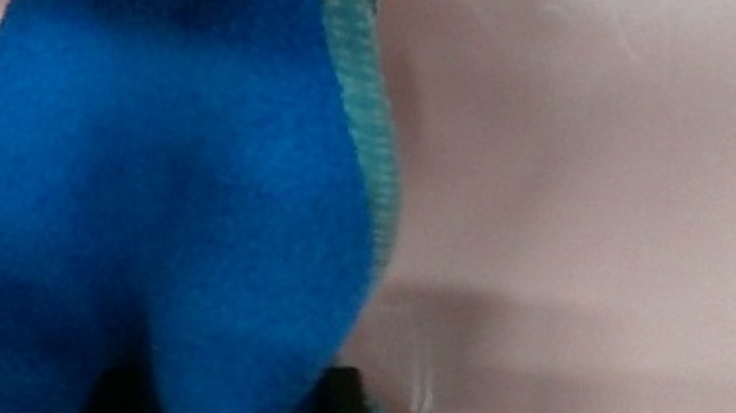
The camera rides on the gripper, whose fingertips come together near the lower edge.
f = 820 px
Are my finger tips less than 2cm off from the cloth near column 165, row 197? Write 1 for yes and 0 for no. 0
